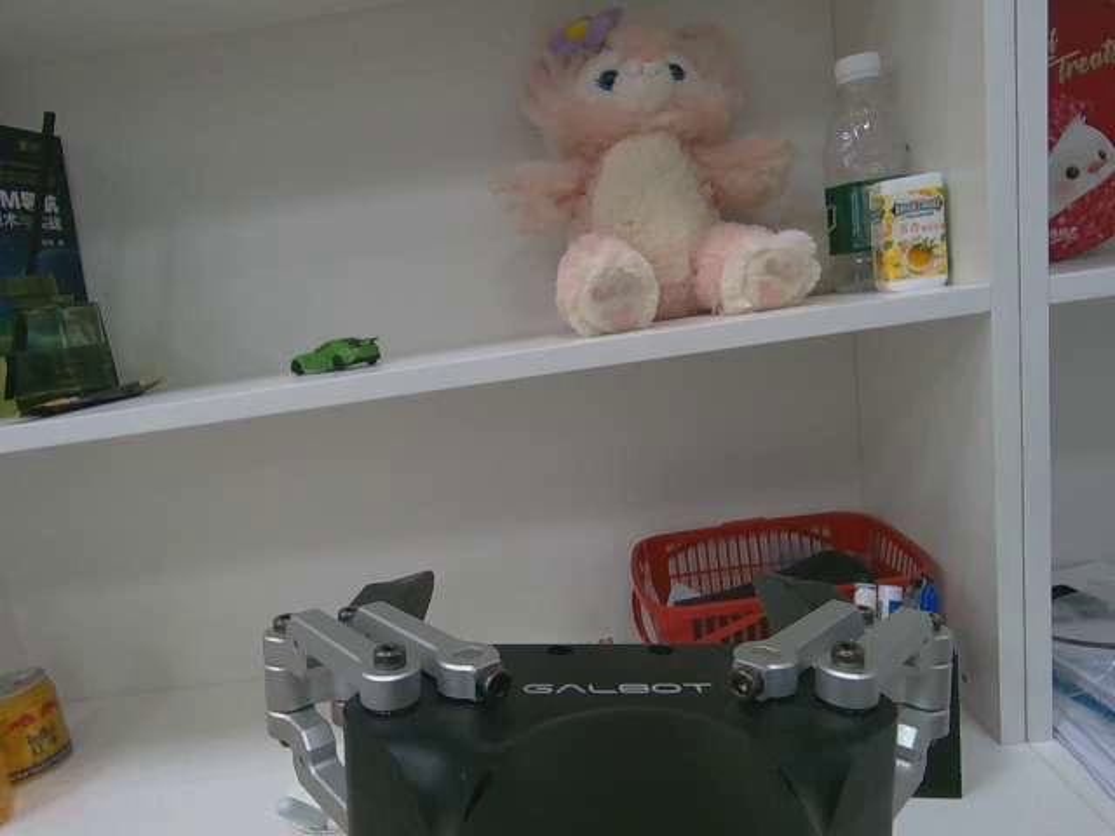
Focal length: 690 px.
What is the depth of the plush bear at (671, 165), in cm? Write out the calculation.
True span ~ 22.2 cm
Endpoints: (511, 205), (772, 140)
Span in pixels = sqrt((772 - 511)**2 + (205 - 140)**2) = 269 px
Depth = focal length * true span / span in pixels = 690 * 22.2 / 269 = 56.9 cm
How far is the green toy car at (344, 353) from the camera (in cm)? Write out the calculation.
True span ~ 7.7 cm
Endpoints: (291, 362), (380, 348)
Span in pixels = sqrt((380 - 291)**2 + (362 - 348)**2) = 90 px
Depth = focal length * true span / span in pixels = 690 * 7.7 / 90 = 59.0 cm
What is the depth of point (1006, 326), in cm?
45.4
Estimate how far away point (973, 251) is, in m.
0.47
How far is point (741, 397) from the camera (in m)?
0.71
